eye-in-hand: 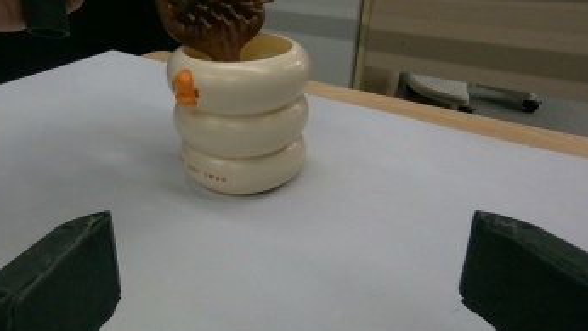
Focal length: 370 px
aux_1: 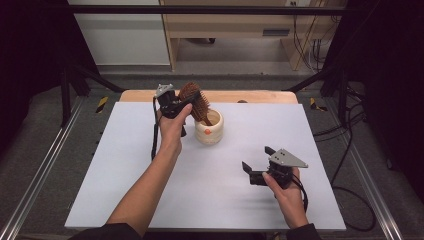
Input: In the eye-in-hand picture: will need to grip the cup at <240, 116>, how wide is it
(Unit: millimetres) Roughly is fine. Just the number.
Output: 95
